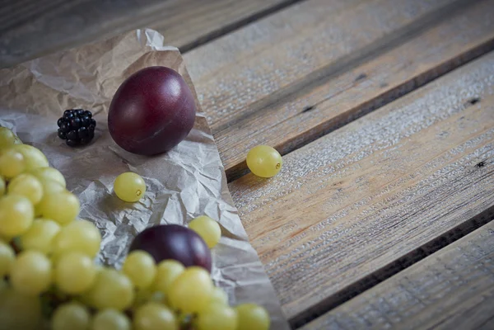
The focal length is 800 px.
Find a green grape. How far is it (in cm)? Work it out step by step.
Location: (191, 290)
Edge pixels: (176, 308), (207, 271)
Apparent span = sqrt((207 - 176)**2 + (308 - 271)**2) = 48 px
Real span ~ 2.0 cm
Distance = focal length * real span / apparent span = 800 * 2.0 / 48 = 33.3 cm
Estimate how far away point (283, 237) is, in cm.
39.6
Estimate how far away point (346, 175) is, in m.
0.423
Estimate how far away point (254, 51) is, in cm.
50.2
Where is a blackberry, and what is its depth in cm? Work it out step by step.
Location: (76, 127)
Edge pixels: (62, 139), (91, 115)
Apparent span = sqrt((91 - 62)**2 + (139 - 115)**2) = 38 px
Real span ~ 2.1 cm
Distance = focal length * real span / apparent span = 800 * 2.1 / 38 = 44.2 cm
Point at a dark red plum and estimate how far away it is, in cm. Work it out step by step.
Location: (151, 111)
Edge pixels: (119, 145), (183, 78)
Apparent span = sqrt((183 - 119)**2 + (145 - 78)**2) = 93 px
Real span ~ 4.9 cm
Distance = focal length * real span / apparent span = 800 * 4.9 / 93 = 42.2 cm
